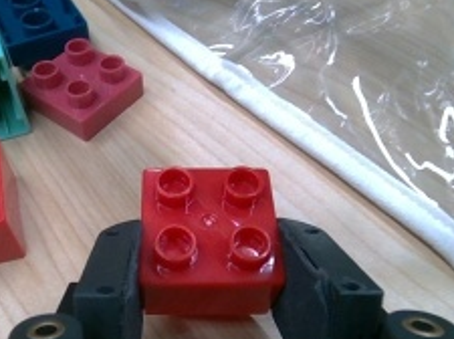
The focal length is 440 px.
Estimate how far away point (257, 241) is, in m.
0.09
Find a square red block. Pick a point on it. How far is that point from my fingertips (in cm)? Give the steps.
Where the fingertips would meet: at (207, 249), depth ≈ 11.2 cm
Square red block: at (210, 241), depth ≈ 8.7 cm
Ahead = object depth − fingertip depth = 8.7 − 11.2 = -2.5 cm
Right of the fingertips ≈ -0.1 cm
Down from the fingertips ≈ -0.3 cm
Total distance = √(ahead² + right² + down²) = √((-2.5)² + (-0.1)² + (-0.3)²) = 2.5 cm
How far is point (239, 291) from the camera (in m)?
0.08
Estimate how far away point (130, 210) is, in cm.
13.6
